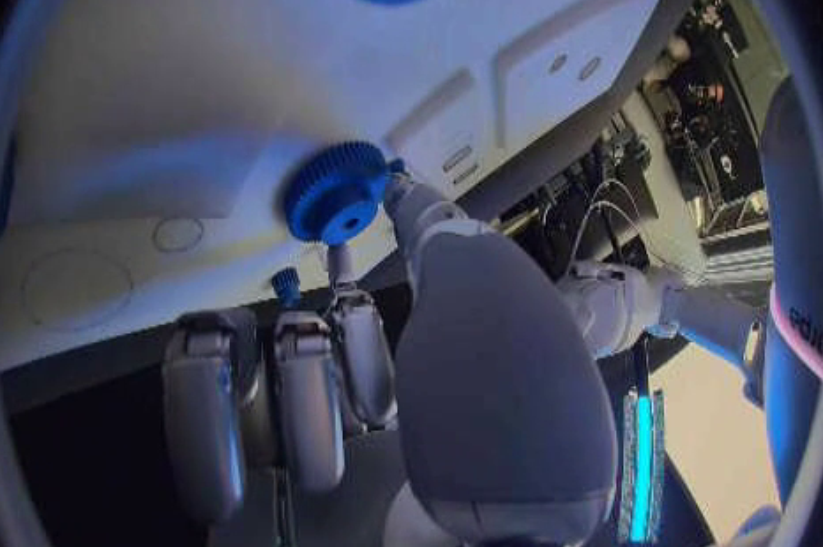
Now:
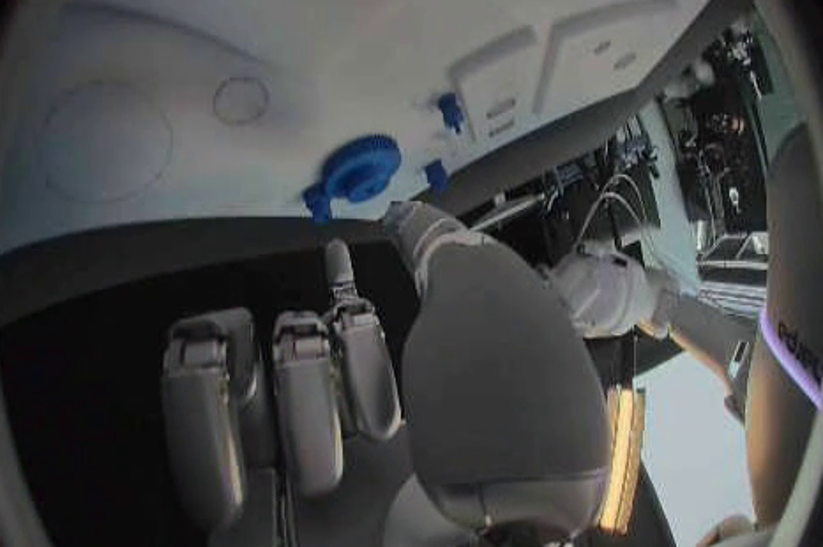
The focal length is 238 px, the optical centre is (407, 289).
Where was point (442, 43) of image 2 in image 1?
[366, 119]
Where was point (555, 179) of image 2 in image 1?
[546, 191]
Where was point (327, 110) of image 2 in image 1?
[266, 214]
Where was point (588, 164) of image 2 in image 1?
[575, 172]
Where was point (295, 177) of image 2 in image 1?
[257, 271]
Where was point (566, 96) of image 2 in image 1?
[530, 123]
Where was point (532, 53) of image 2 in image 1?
[477, 95]
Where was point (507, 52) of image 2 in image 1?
[445, 104]
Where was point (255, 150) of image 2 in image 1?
[208, 263]
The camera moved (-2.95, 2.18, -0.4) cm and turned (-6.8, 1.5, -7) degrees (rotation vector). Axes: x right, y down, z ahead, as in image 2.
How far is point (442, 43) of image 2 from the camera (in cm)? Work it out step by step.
Match in image 1: (366, 119)
Lens distortion: too large to triangulate
Depth ≈ 9.1 cm
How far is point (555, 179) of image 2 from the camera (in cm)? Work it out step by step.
Match in image 1: (546, 191)
Lens distortion: too large to triangulate
Depth ≈ 110.9 cm
